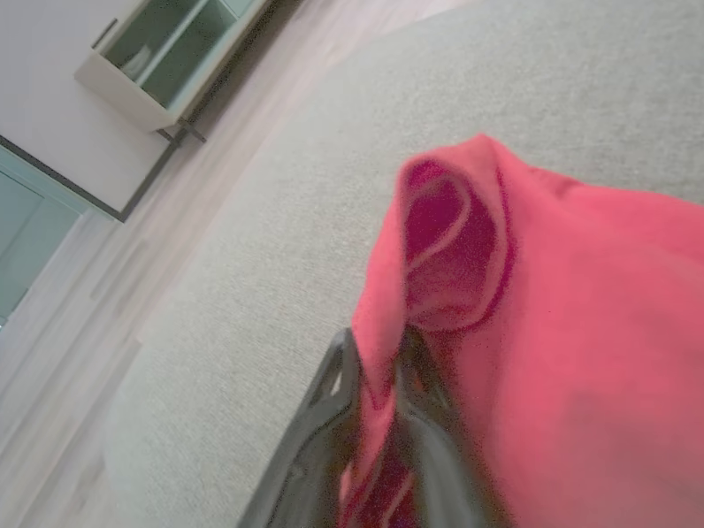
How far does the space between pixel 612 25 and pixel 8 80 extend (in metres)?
2.567

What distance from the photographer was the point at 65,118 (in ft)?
7.241

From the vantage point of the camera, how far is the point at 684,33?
0.192 meters

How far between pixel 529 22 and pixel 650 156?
0.176 meters

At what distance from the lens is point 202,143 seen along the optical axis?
2.355 m

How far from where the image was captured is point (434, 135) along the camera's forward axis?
28.0cm

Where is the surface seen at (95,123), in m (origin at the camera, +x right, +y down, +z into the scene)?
(-1.278, -0.697, 2.282)

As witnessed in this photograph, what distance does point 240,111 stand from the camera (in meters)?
2.234

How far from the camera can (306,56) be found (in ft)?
6.649

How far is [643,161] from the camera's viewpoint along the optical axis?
0.165m

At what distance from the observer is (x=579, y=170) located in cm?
18.4

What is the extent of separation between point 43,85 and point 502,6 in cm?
247.5

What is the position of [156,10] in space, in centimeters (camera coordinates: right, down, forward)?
(-90.2, -117.4, 215.0)

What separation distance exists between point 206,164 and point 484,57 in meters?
1.998
